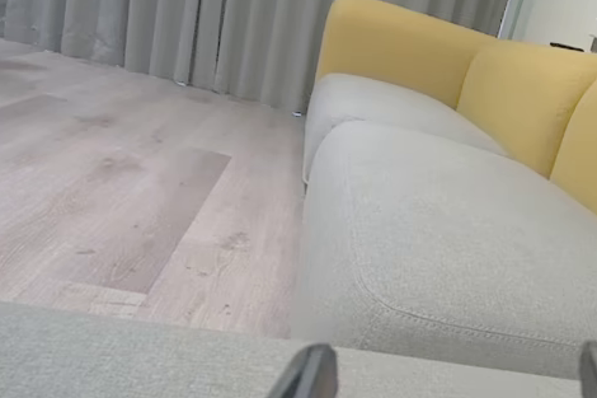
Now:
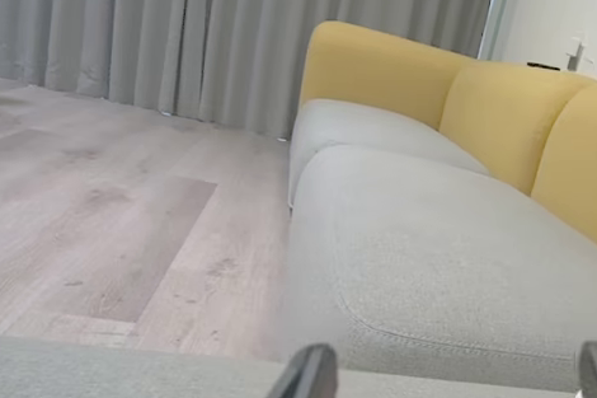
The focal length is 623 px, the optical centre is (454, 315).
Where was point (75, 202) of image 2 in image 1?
[88, 170]
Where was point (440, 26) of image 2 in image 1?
[461, 2]
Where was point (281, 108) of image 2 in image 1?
[297, 82]
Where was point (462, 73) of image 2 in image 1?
[483, 51]
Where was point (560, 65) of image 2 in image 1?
[584, 46]
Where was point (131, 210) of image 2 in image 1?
[144, 180]
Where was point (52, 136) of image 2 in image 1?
[67, 103]
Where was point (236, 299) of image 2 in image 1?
[249, 273]
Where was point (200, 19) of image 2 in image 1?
out of view
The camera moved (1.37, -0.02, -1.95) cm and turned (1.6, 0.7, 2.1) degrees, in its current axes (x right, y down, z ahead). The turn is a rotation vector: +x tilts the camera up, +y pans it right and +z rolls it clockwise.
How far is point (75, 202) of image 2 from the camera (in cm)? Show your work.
Same point in image 1: (88, 170)
Lens distortion: small
Without the rotation = (88, 170) rotated by (-1.6, -0.7, -2.1) degrees = (75, 201)
Disparity in y = 201 - 202 = -1 px, too small to triangulate
Estimated depth ≈ 166.9 cm
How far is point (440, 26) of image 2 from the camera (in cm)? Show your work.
Same point in image 1: (461, 2)
Lens distortion: small
Without the rotation = (461, 2) rotated by (-1.6, -0.7, -2.1) degrees = (442, 24)
Disparity in x = 442 - 440 = 2 px, too small to triangulate
Estimated depth ≈ 343.8 cm
